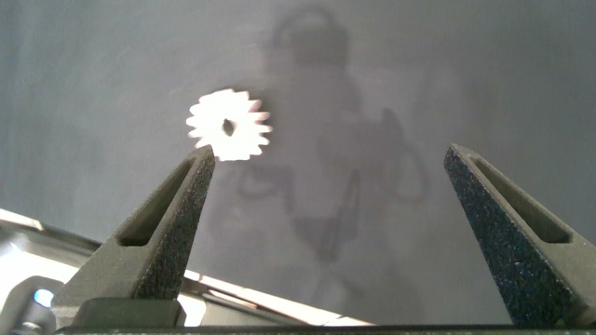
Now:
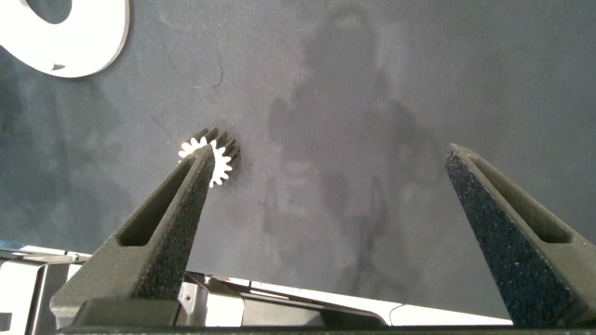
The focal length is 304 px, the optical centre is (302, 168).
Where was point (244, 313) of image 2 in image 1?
[202, 318]
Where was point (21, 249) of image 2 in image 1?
out of view
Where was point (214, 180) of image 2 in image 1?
[237, 154]
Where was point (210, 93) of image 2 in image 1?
[260, 39]
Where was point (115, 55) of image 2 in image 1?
out of view
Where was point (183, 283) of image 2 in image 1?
hidden
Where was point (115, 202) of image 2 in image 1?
[75, 150]
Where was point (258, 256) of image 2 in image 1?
[250, 258]
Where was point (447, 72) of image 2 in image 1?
[544, 96]
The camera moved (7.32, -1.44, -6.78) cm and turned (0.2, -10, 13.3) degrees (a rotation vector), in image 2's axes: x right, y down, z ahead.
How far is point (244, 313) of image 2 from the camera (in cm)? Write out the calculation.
In image 1: (202, 318)
Lens distortion: small
Corrected for the turn = (202, 318) rotated by (-0.2, 10, -13.3) degrees = (293, 327)
Shift in x = 293 - 244 = 49 px
Pixels from centre = 293 - 302 = -9 px
Depth = (focal length × move right - pixels from centre × move ahead) / shift = (304 × 7.32 - (-9) × (-6.78)) / 49 = (2225.28 - 61.02) / 49 = 2164.26 / 49 = 44.2 cm
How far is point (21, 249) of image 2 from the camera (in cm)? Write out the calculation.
In image 1: out of view, so can't triangulate
Estimated depth ≈ 43.9 cm
